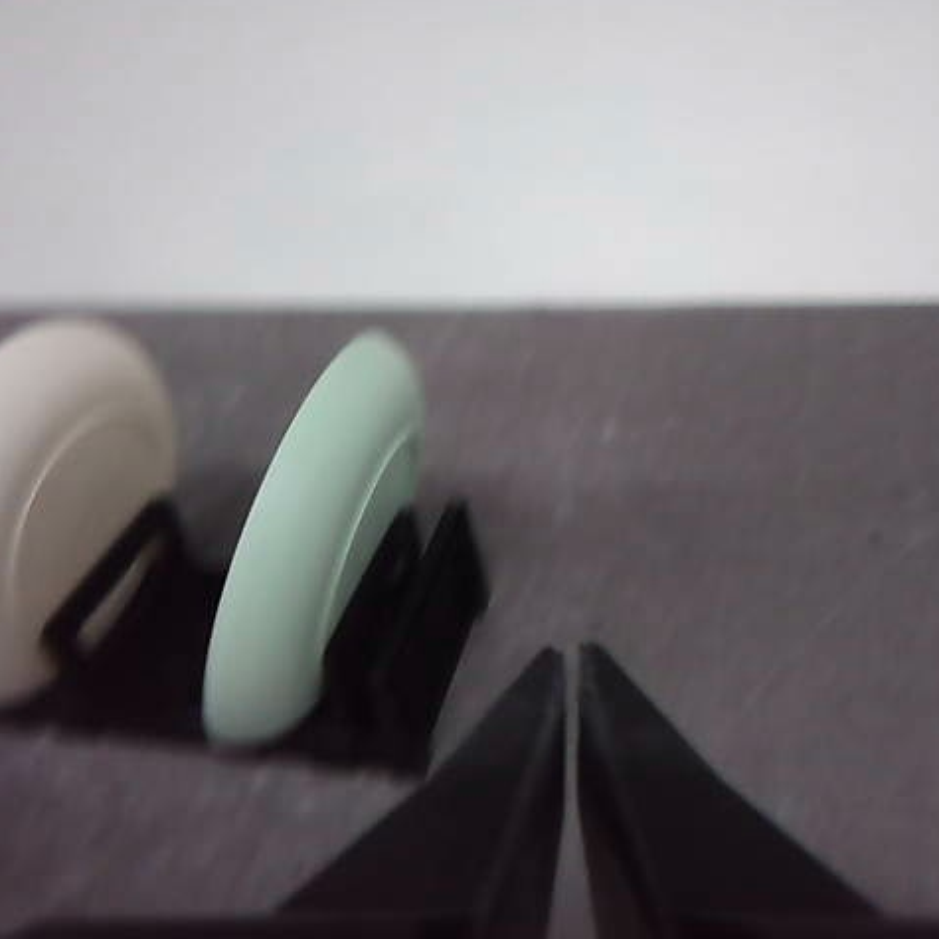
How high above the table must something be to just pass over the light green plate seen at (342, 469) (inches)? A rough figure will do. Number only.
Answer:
8
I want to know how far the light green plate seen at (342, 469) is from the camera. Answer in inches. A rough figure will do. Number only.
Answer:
14
